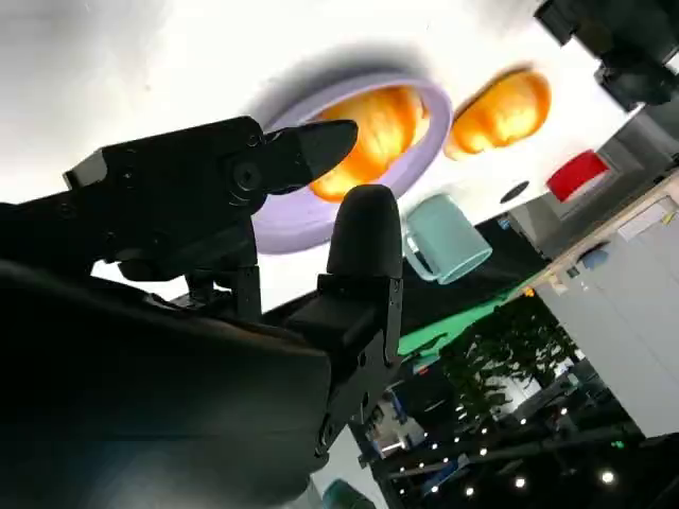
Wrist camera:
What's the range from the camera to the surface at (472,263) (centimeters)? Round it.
Somewhere near 55 centimeters.

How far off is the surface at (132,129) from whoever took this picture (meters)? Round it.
Depth: 0.22 meters.

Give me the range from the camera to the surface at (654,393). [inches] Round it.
Looks like 84 inches.

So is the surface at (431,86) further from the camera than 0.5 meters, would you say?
nope

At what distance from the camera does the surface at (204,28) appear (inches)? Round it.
About 8 inches from the camera.

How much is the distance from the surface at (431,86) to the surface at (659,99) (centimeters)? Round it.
13 centimeters

